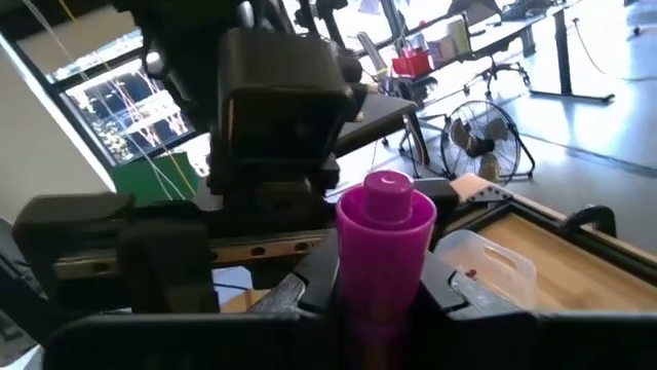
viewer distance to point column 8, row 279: 417 millimeters.
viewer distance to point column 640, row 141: 2029 millimeters.
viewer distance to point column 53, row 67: 2773 millimeters.
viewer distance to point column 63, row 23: 2698 millimeters.
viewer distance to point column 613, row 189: 1780 millimeters.
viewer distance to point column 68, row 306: 134 millimeters.
